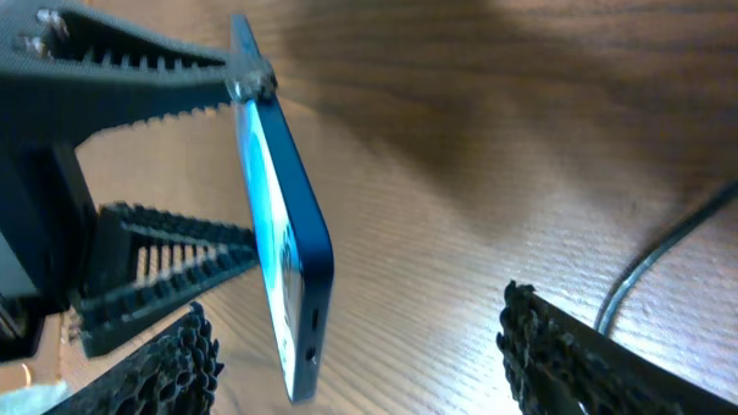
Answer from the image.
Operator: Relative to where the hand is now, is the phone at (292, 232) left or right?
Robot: left
